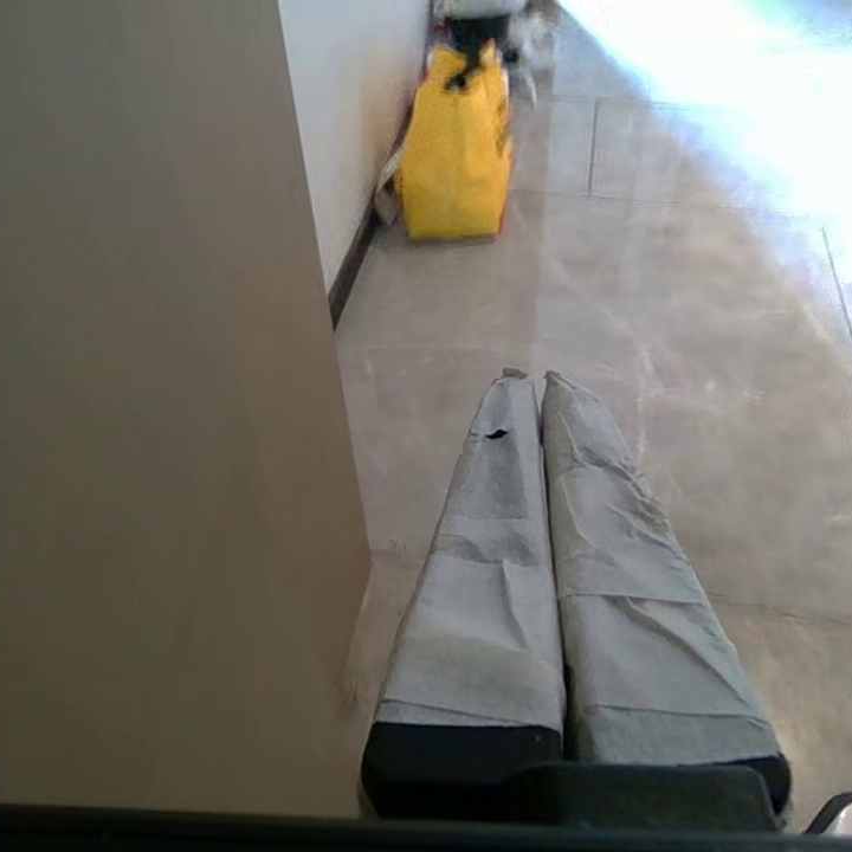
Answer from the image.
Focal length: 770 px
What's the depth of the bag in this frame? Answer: 1194 mm
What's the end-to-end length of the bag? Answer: 311 mm
